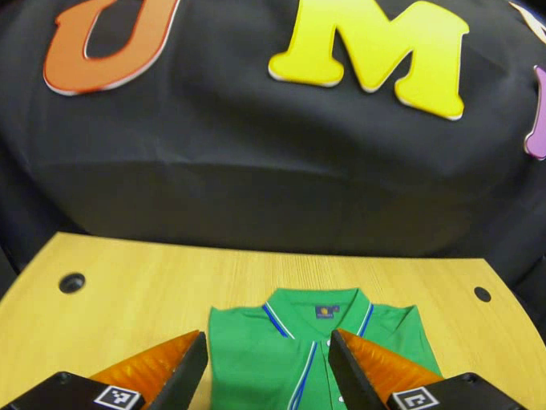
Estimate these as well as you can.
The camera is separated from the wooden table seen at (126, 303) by 32.6 centimeters.
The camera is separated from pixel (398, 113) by 37.0 centimeters.
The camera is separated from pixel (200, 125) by 38.2 centimeters.
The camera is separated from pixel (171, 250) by 46.4 centimeters.
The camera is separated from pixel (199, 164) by 41.0 centimeters.
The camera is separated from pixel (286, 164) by 41.5 centimeters.
